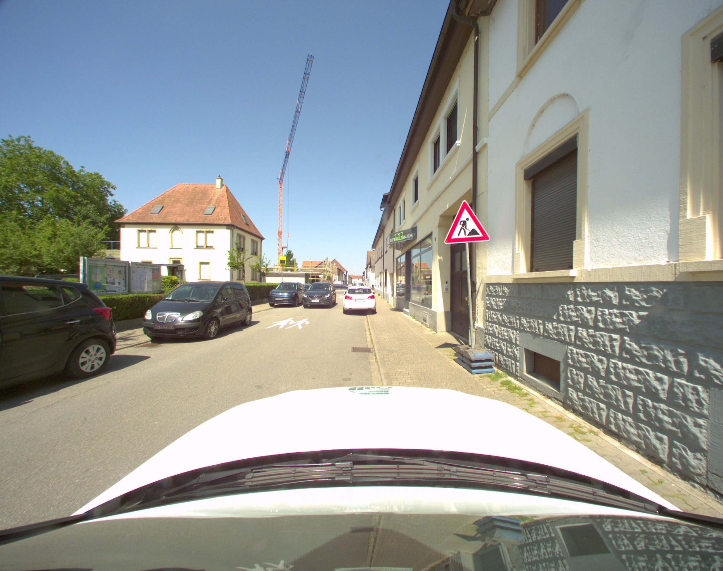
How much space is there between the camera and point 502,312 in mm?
4525

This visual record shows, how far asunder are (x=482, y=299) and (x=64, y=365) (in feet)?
22.7

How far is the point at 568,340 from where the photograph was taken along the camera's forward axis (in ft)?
10.1

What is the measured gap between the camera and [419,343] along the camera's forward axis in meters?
6.82

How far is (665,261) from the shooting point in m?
2.14

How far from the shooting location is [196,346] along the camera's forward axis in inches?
254

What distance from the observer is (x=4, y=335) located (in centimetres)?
328

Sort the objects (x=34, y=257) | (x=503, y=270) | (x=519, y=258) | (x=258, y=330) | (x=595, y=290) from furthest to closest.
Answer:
(x=34, y=257)
(x=258, y=330)
(x=503, y=270)
(x=519, y=258)
(x=595, y=290)

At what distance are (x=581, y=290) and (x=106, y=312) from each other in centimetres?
700

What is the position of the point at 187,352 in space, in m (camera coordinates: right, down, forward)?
(-3.87, 1.48, 5.86)

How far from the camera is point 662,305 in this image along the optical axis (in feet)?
7.07

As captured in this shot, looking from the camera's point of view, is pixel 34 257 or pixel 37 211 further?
pixel 37 211

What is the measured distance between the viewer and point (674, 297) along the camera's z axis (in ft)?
6.78

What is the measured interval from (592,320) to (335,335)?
655 cm

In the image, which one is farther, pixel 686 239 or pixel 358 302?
pixel 358 302

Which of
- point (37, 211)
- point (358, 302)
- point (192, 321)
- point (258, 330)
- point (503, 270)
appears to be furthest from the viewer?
point (37, 211)

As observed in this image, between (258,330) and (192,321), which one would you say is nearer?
(192,321)

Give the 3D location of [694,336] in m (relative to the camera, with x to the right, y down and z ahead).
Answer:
(2.36, 0.37, 1.94)

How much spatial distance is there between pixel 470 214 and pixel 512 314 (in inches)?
73.6

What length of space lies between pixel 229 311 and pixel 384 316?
22.8 ft

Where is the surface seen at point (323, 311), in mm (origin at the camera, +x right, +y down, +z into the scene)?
(-2391, 1546, 15180)

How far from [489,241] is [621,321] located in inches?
110

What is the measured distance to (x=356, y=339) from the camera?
7780mm
